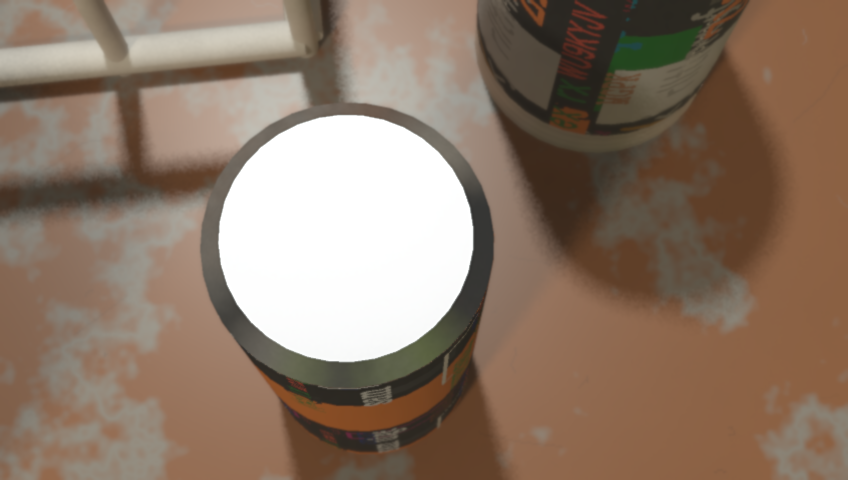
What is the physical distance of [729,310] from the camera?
0.381 m

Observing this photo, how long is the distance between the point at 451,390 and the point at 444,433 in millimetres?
59

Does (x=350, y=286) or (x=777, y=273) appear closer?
(x=350, y=286)

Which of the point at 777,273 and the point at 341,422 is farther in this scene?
the point at 777,273

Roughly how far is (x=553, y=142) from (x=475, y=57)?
0.034 m

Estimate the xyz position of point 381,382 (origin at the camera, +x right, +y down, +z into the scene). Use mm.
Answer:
(-7, 25, 245)

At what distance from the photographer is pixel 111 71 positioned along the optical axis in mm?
388

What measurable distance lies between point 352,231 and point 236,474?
14.3cm

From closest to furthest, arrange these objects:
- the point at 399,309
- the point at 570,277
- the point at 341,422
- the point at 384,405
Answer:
the point at 399,309
the point at 384,405
the point at 341,422
the point at 570,277

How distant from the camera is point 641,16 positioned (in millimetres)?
298

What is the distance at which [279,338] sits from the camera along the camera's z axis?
24.3 centimetres

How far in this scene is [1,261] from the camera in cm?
38.3

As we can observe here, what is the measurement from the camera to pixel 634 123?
1.212 feet

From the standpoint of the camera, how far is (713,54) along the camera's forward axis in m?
0.345

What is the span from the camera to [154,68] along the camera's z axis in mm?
389

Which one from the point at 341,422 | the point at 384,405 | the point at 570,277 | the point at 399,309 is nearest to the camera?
the point at 399,309

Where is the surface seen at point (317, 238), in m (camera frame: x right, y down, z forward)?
(-0.019, 0.000, 0.247)

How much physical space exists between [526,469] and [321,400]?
118 mm

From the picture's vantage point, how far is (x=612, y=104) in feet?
1.156

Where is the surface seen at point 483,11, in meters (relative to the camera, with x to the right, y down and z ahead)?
(0.015, -0.059, 0.360)

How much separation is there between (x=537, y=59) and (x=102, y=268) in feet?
0.439

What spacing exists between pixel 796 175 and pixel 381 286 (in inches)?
7.27
